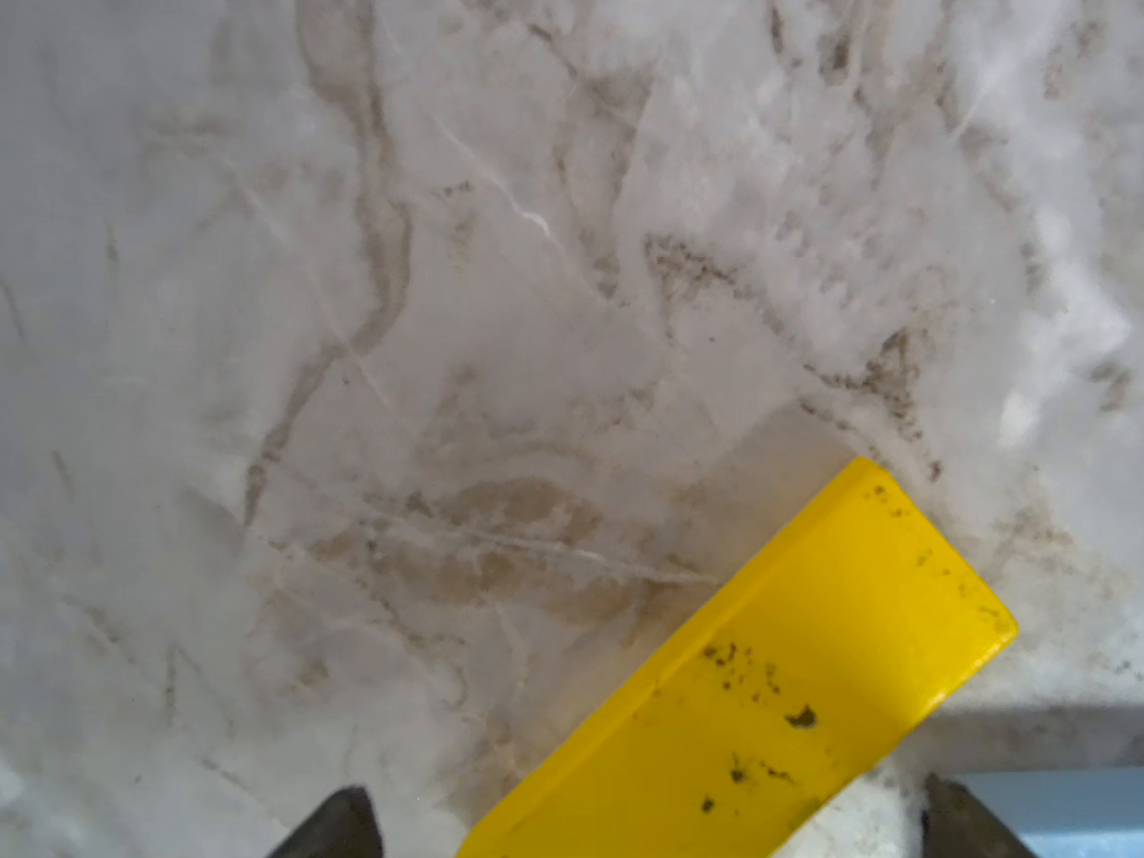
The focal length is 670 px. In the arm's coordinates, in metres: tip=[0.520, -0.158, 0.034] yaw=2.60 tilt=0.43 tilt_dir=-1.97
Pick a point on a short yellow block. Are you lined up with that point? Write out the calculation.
Short yellow block: pixel (737, 718)
Where the gripper would land: (650, 802)
Error right in the picture ≈ 0.013 m
Error up in the picture ≈ 0.013 m
Picture right, in the arm's axes = (cos(yaw), sin(yaw)) = (cos(2.60), sin(2.60)) = (-0.857, 0.516)
Picture up, in the arm's axes = (-sin(yaw), cos(yaw)) = (-0.516, -0.857)
Move = error right × picture right + error up × picture up = 0.013 × (-0.857, 0.516) + 0.013 × (-0.516, -0.857) = (-0.018, -0.004) m
Target = tip + move = (0.520, -0.158) + (-0.018, -0.004) = (0.502, -0.162) m
Distance to move = √((-0.018)² + (-0.004)²) = 0.018 m
Lined up (within 0.02 m)? 0.018 < 0.02, so yes
